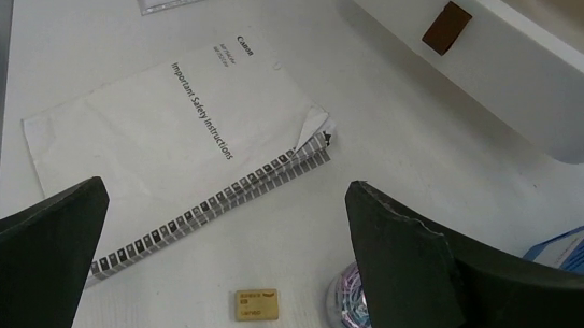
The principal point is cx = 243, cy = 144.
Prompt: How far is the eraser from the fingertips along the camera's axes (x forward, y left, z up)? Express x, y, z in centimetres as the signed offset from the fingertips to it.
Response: (17.5, -1.6, -10.8)

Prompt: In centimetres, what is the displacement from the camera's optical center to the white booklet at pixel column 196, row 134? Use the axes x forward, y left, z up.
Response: (40.0, 4.5, 0.9)

